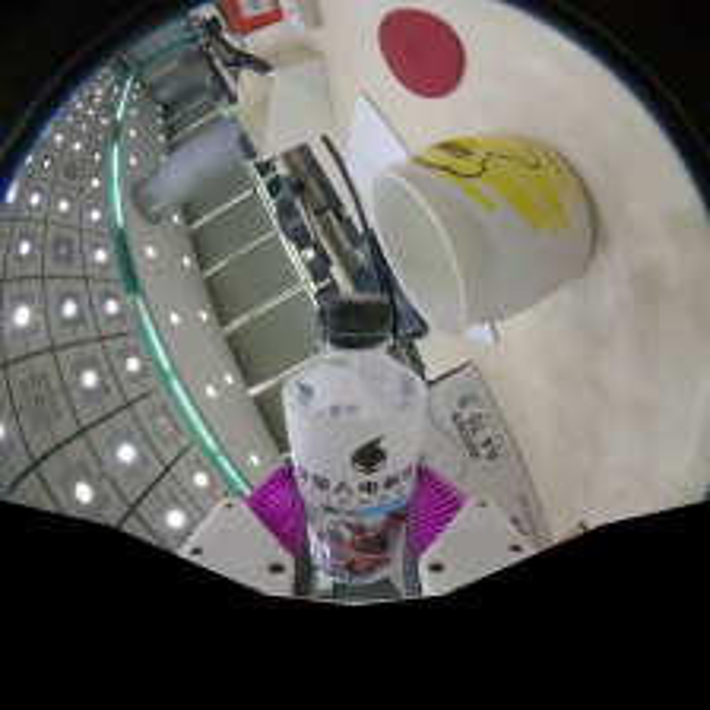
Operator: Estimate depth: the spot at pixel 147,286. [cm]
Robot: 296.1cm
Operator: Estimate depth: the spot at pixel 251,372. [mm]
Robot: 5050mm
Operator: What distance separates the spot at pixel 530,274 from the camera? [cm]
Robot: 8.3cm
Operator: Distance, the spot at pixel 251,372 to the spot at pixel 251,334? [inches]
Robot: 28.7in
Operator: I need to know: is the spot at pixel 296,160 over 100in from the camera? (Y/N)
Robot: N
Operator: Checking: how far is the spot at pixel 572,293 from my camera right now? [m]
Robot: 0.120m
